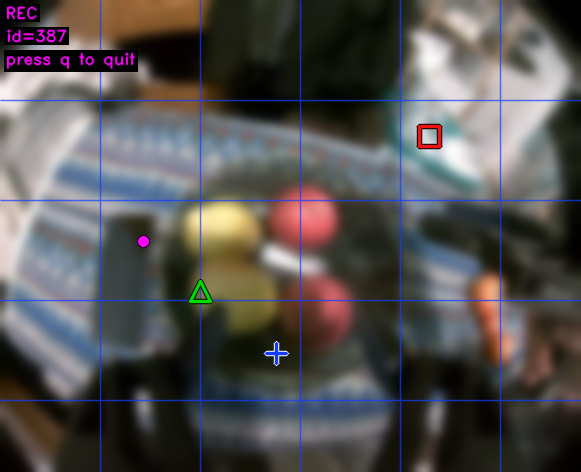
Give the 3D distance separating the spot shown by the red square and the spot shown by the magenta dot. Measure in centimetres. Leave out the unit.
65.9
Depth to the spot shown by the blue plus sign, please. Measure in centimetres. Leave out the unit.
20.9
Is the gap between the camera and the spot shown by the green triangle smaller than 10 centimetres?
No.
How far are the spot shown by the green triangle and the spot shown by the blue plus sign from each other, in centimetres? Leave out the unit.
10.5
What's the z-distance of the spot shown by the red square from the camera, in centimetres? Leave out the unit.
45.7
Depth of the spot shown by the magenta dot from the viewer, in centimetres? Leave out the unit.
21.7
